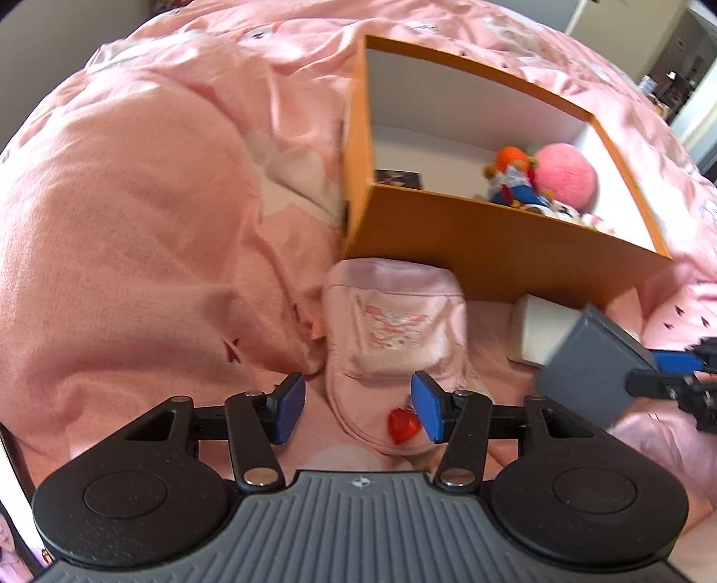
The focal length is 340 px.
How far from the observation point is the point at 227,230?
21.7 cm

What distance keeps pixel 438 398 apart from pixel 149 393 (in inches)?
4.40

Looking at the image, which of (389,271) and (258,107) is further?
(258,107)

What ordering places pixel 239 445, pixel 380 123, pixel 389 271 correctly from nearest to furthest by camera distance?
1. pixel 239 445
2. pixel 389 271
3. pixel 380 123

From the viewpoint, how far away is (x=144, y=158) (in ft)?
0.488

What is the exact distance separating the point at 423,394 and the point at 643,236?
30.5 centimetres

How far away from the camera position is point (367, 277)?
0.211m

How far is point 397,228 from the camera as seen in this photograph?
19.0 cm

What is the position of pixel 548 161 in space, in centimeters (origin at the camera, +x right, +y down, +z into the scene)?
(21.0, -15.5, 30.7)

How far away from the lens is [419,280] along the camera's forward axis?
8.52 inches

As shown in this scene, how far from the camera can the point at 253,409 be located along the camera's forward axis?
0.301 ft

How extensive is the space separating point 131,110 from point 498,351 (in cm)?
33.3

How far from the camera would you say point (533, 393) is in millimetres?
255

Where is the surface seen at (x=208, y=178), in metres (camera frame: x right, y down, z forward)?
(-0.100, -0.080, 0.194)

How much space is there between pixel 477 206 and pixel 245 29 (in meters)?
0.528

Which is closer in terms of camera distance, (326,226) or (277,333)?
(277,333)

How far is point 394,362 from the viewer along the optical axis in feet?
0.599
